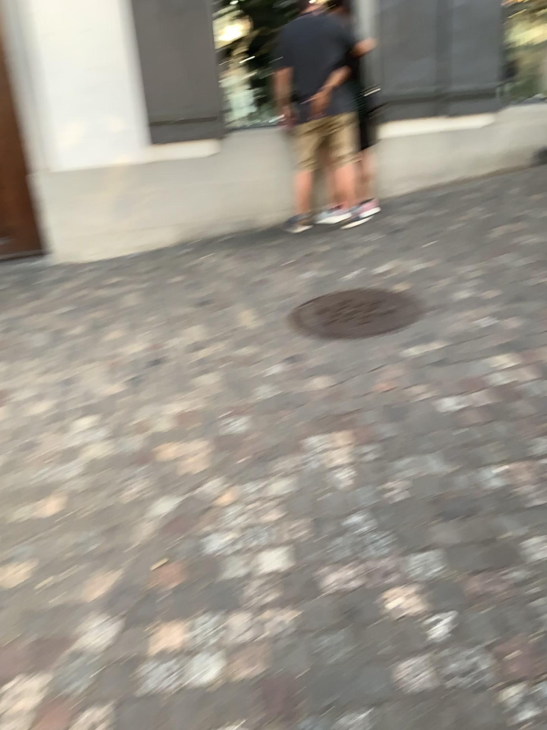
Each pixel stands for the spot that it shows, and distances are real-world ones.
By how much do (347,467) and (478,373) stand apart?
834 mm

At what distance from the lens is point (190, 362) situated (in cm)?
300

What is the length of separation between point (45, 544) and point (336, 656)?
97 cm

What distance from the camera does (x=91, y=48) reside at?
14.3 ft

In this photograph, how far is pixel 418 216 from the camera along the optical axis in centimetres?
491

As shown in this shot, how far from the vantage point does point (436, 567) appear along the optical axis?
5.60 ft

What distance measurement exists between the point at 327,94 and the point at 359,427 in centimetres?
315

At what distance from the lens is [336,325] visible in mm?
3229

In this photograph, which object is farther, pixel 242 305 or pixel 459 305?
pixel 242 305

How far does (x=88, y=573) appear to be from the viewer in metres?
1.78

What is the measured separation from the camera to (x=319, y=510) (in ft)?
6.44

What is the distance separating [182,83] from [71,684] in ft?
14.0

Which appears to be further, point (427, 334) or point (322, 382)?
point (427, 334)

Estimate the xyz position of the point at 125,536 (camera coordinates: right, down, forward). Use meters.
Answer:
(-0.47, 0.54, 1.91)

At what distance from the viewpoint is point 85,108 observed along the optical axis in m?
4.49

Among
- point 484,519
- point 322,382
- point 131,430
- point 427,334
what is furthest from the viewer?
point 427,334

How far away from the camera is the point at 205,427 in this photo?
247cm

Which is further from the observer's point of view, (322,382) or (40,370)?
(40,370)

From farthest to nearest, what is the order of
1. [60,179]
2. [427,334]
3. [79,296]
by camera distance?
[60,179] → [79,296] → [427,334]

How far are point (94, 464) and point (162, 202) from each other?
313 centimetres

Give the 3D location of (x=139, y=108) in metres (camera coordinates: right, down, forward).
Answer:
(-1.02, -1.92, 4.59)

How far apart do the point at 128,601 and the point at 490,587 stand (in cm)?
98

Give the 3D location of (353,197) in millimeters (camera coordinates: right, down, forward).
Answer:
(633, -1335, 4906)
